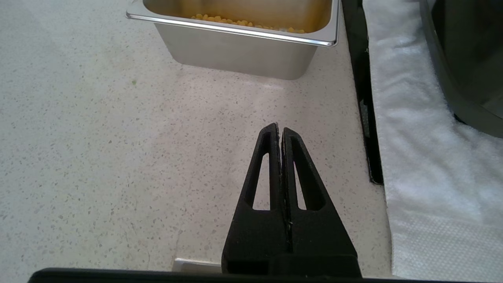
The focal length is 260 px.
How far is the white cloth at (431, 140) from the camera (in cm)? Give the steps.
Real span: about 12.4 cm
Endpoints: (379, 146), (487, 135)
Apparent span = sqrt((487 - 379)^2 + (146 - 135)^2) = 109 px
Distance = focal length * real span / apparent span = 260 * 12.4 / 109 = 29.6 cm
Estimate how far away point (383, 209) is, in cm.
25.9
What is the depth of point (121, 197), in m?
0.266
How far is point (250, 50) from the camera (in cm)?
28.4
